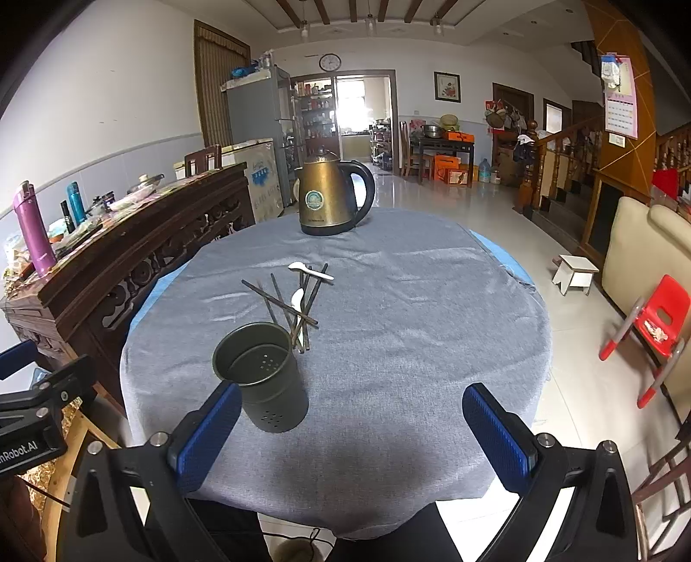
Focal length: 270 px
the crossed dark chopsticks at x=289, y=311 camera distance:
43.2 centimeters
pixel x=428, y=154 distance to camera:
381.2 centimeters
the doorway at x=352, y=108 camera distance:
387.3 centimeters
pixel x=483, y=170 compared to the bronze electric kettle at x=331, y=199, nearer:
the bronze electric kettle at x=331, y=199
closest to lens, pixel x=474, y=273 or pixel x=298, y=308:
pixel x=298, y=308
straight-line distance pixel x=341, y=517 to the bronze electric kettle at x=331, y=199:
64.2 centimeters
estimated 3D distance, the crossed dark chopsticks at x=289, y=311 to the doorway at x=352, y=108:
497.2 centimeters
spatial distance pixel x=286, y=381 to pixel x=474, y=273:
42.7 centimeters
